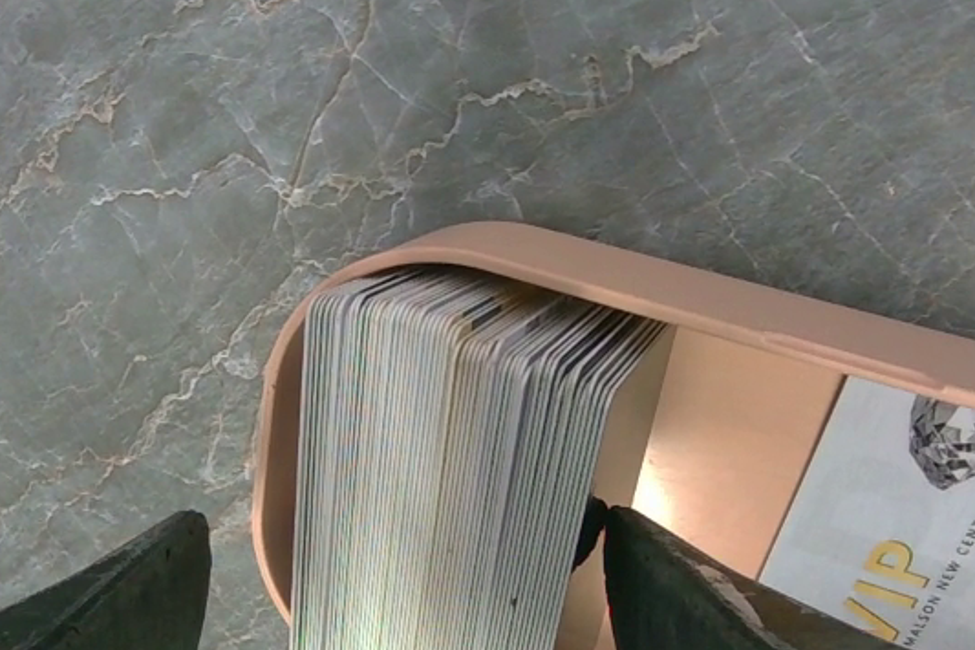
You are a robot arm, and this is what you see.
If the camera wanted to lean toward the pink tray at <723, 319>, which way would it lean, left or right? right
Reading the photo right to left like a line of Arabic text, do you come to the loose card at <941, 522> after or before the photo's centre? before
